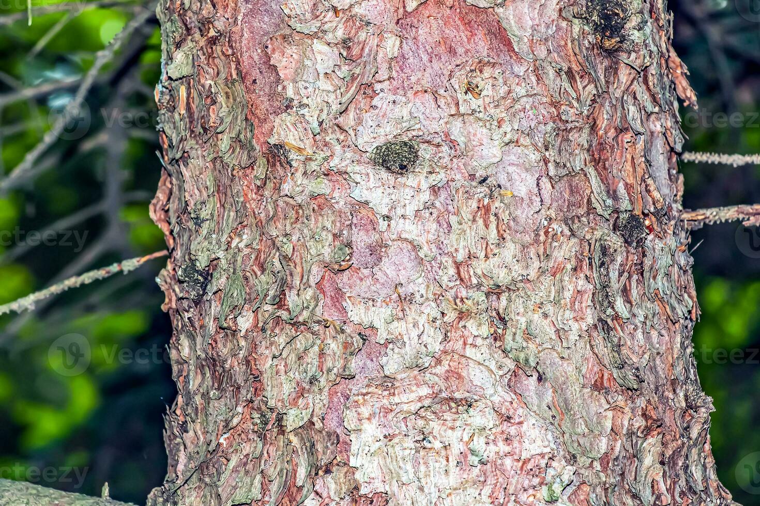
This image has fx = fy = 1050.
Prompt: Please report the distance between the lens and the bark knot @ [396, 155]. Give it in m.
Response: It's 0.570m away.

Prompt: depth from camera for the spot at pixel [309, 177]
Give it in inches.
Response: Maybe 22.8in.

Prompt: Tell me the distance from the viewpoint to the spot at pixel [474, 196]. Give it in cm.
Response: Roughly 57.4cm from the viewpoint.

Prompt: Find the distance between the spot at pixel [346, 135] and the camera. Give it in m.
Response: It's about 0.574m away.

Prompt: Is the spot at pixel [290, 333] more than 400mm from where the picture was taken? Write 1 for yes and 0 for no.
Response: 1

